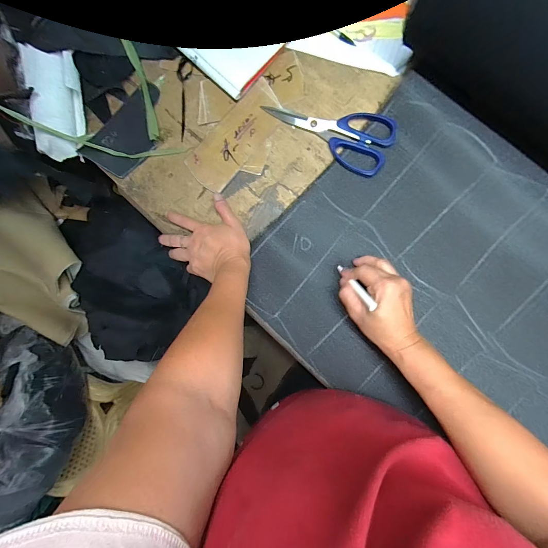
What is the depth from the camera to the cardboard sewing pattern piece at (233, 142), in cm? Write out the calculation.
Edge pixels: (280, 103), (204, 187)
Real size across the line of sight ~ 16.5 cm
Apparent size = sqrt((280 - 204)**2 + (187 - 103)**2) = 113 px
Focal length ~ 300 px
Distance from the camera = focal length * real size / apparent size = 300 * 16.5 / 113 = 43.8 cm
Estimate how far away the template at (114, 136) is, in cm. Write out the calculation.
Edge pixels: (157, 88), (91, 161)
Real size across the line of sight ~ 14.9 cm
Apparent size = sqrt((157 - 91)**2 + (161 - 88)**2) = 98 px
Distance from the camera = focal length * real size / apparent size = 300 * 14.9 / 98 = 45.6 cm
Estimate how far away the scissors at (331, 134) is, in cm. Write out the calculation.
Edge pixels: (267, 113), (394, 122)
Real size across the line of sight ~ 17.7 cm
Apparent size = sqrt((394 - 267)**2 + (122 - 113)**2) = 127 px
Distance from the camera = focal length * real size / apparent size = 300 * 17.7 / 127 = 41.8 cm
